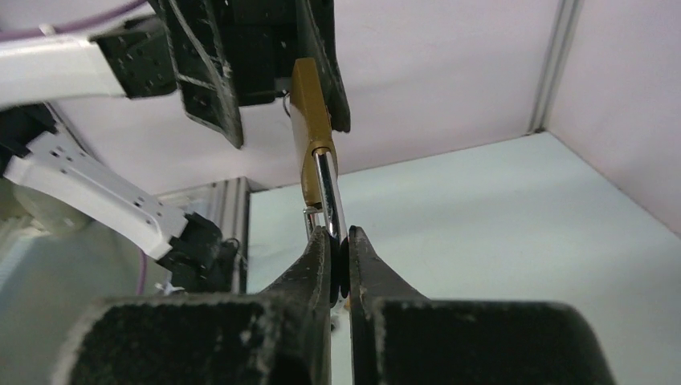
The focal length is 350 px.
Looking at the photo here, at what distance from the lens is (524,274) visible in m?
0.535

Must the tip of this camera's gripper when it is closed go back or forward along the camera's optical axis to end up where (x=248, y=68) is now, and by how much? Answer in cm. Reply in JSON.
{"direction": "forward", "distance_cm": 7.2}

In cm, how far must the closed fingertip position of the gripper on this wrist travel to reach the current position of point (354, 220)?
52.2

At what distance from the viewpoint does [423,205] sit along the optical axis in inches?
26.65

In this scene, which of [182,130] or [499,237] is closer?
[499,237]

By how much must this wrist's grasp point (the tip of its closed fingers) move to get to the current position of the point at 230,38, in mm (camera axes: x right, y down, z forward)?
(-69, -112, 61)

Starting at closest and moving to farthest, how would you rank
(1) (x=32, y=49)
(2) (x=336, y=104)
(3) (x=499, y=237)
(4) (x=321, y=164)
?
(4) (x=321, y=164), (2) (x=336, y=104), (1) (x=32, y=49), (3) (x=499, y=237)

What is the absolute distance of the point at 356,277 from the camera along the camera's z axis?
90 millimetres

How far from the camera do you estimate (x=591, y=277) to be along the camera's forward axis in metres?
0.516

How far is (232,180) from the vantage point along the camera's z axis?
0.813 metres

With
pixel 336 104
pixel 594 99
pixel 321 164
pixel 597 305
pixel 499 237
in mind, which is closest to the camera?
pixel 321 164

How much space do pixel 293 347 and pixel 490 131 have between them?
2.999ft

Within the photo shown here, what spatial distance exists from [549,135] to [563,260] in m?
0.372

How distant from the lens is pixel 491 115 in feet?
2.706

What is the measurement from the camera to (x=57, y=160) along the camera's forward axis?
15.84 inches

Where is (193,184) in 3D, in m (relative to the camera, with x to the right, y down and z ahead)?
(-0.352, -0.023, 0.813)

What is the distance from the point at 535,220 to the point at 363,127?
0.399 m

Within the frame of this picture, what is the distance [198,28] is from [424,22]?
1.950 feet

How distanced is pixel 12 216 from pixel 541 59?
127.7 cm

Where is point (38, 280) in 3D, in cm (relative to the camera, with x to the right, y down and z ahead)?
(-58.6, 16.6, 65.6)

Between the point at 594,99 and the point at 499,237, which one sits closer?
the point at 499,237

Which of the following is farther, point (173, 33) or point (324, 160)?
point (173, 33)

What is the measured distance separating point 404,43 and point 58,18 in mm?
599

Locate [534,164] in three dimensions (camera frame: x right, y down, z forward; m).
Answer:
(0.404, -0.062, 0.725)

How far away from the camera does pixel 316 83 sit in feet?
0.516

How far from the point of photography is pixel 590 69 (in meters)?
0.668

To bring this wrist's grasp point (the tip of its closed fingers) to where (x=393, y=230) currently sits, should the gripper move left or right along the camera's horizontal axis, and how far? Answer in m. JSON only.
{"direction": "right", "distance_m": 0.094}
